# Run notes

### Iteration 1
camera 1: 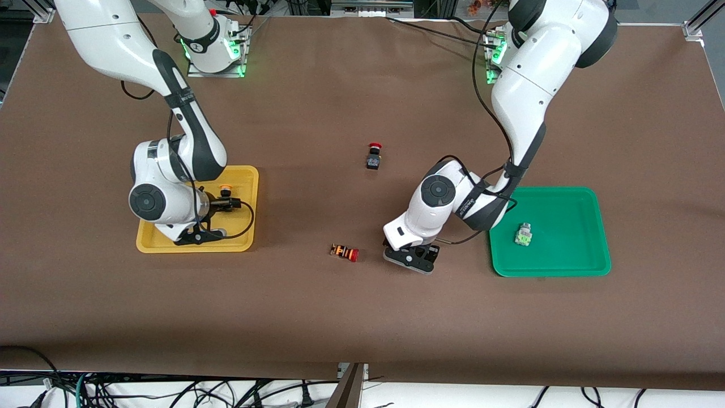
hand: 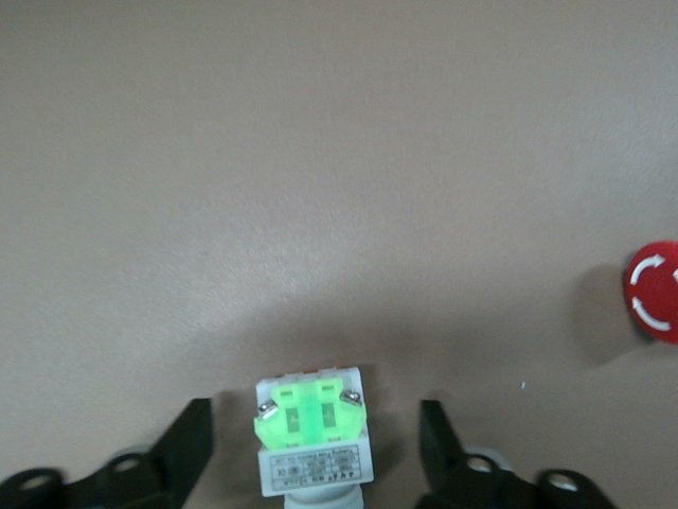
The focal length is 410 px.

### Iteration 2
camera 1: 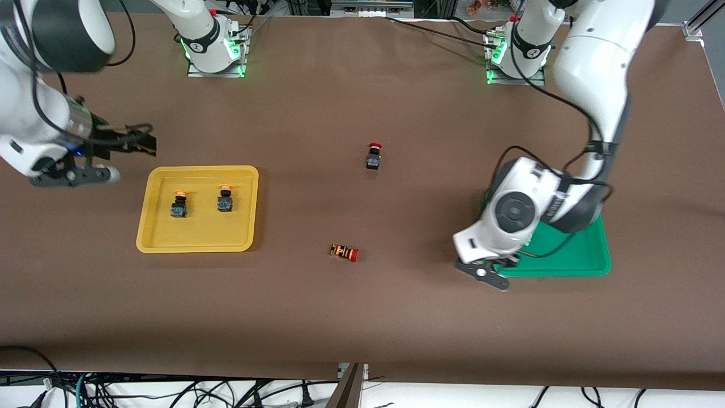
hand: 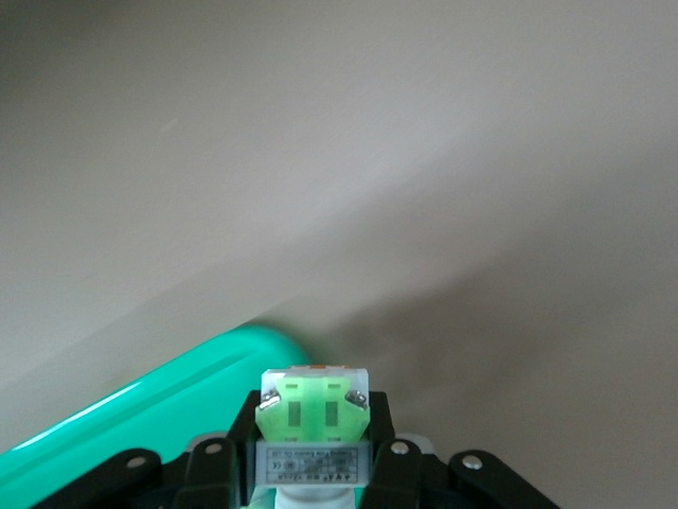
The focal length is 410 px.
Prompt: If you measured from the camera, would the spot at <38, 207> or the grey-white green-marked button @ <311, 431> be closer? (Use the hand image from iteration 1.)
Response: The grey-white green-marked button @ <311, 431>, by the look of it.

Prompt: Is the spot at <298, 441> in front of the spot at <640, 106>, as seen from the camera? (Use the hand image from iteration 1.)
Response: Yes.

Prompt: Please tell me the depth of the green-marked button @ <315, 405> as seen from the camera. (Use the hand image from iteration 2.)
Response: It's 13.5 cm away.

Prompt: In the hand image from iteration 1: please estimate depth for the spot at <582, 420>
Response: Roughly 16.6 cm from the viewpoint.

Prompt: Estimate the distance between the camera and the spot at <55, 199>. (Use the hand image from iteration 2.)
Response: About 27.9 cm from the camera.

